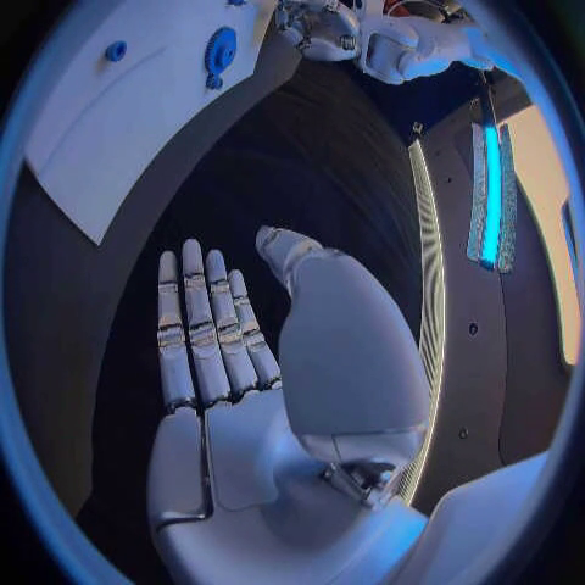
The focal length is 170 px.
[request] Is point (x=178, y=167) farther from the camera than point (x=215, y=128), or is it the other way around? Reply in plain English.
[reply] Of point (x=178, y=167) and point (x=215, y=128), the one with the larger depth is point (x=215, y=128).
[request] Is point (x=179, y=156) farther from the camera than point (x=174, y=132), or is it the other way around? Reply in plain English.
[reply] Of point (x=179, y=156) and point (x=174, y=132), the one with the larger depth is point (x=179, y=156).
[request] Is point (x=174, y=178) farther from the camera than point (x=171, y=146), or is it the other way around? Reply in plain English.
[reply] Of point (x=174, y=178) and point (x=171, y=146), the one with the larger depth is point (x=174, y=178).
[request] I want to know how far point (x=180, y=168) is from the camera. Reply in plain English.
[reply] Seen from the camera, point (x=180, y=168) lies at a depth of 23.4 centimeters.
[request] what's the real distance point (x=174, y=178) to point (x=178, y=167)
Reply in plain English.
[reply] Between point (x=174, y=178) and point (x=178, y=167), the distance is 1.8 centimeters.
